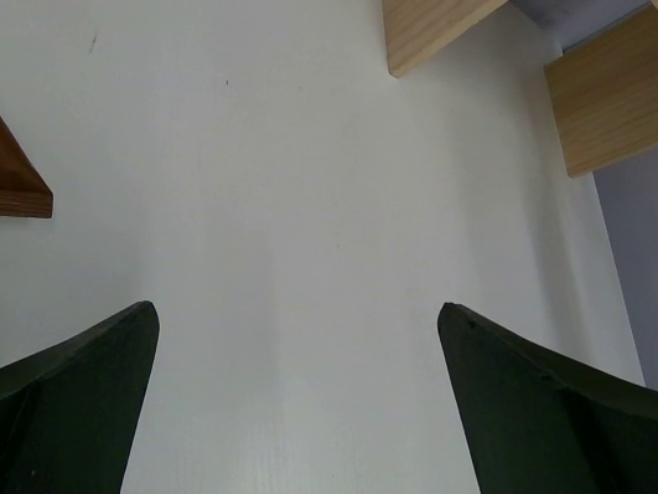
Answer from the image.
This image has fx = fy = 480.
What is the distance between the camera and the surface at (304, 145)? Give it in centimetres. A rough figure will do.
Around 39 centimetres.

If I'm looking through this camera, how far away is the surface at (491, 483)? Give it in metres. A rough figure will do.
Approximately 0.11 metres.

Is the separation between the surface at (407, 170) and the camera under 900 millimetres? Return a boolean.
True

